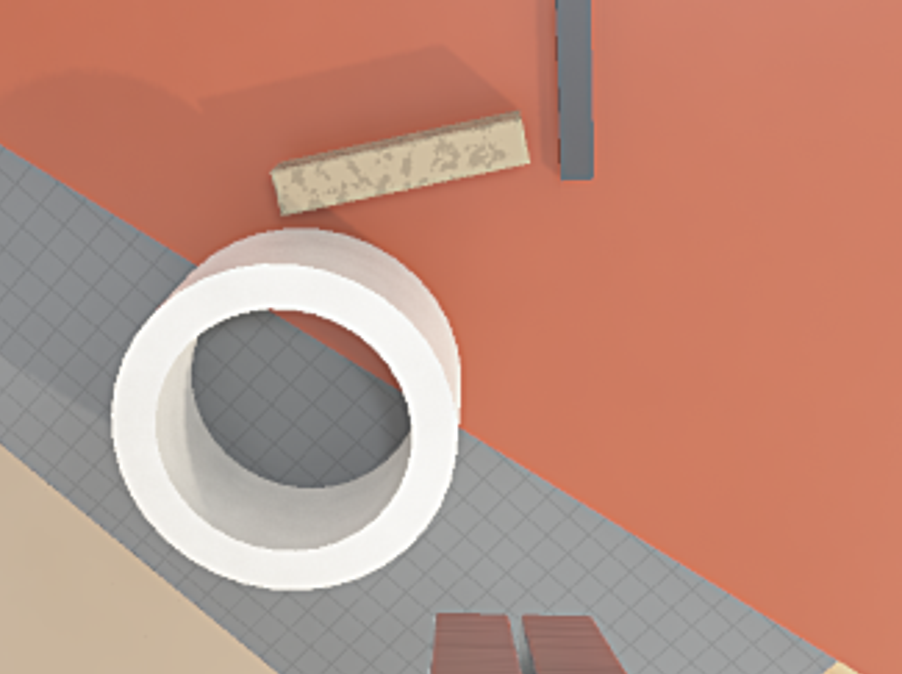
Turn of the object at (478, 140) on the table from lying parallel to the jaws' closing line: 15 degrees
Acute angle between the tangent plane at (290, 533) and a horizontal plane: 90 degrees
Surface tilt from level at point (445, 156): 0 degrees
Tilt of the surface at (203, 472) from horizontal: 90 degrees
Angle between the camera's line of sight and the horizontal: 73 degrees
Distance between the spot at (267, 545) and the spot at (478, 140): 14cm
